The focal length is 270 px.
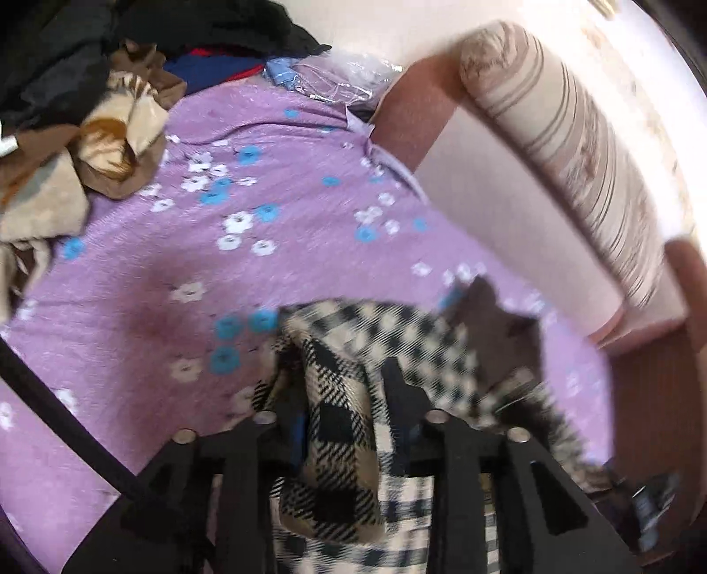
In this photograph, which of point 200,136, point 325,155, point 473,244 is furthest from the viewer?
point 473,244

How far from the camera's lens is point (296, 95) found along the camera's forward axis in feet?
0.947

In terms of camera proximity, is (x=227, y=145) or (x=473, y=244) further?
(x=473, y=244)

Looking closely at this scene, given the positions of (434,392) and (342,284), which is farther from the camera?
(342,284)

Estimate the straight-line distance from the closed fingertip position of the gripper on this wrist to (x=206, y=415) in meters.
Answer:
0.104

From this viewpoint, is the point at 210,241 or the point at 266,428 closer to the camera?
the point at 266,428

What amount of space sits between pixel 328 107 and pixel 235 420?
391 mm

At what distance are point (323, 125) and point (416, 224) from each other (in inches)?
7.28

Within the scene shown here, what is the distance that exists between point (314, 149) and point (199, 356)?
0.877ft

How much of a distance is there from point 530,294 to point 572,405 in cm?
23.0

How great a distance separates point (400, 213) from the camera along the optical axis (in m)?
0.341

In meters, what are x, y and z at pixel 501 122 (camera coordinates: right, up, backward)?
(0.225, 0.259, -0.301)

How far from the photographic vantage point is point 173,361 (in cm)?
15.1

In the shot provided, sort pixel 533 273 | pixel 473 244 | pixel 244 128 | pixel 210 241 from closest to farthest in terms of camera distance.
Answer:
1. pixel 210 241
2. pixel 244 128
3. pixel 473 244
4. pixel 533 273

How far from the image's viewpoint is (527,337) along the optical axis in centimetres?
30.6

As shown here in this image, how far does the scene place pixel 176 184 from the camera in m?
0.206

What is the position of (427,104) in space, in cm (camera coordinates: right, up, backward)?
(11.6, 28.9, -32.8)

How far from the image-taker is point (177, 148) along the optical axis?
209mm

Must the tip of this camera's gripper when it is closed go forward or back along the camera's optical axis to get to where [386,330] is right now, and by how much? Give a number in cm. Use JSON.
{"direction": "forward", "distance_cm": 7.5}

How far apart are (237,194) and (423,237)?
9.00 inches

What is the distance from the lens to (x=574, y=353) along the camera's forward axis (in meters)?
0.417

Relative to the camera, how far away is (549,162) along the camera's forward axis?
30.3 centimetres

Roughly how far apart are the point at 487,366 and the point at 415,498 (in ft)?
0.538

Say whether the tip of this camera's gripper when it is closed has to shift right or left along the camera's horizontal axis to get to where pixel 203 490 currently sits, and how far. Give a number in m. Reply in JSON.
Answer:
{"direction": "left", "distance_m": 0.042}

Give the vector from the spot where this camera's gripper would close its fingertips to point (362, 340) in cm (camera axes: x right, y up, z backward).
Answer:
(0.7, 0.3, -5.6)

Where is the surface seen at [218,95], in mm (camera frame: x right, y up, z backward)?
(-160, 240, -232)

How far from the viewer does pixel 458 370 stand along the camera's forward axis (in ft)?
0.745
